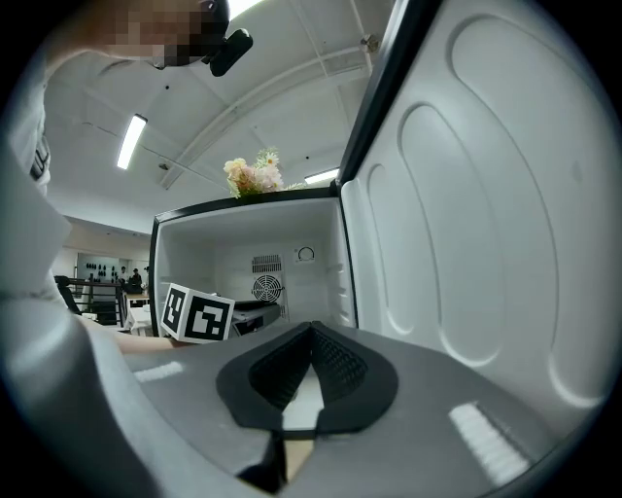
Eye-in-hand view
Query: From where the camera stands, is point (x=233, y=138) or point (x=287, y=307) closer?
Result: point (x=287, y=307)
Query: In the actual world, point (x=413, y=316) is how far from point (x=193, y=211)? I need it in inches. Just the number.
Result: 13.7
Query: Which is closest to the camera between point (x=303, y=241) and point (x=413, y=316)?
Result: point (x=413, y=316)
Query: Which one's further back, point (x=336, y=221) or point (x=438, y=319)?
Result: point (x=336, y=221)
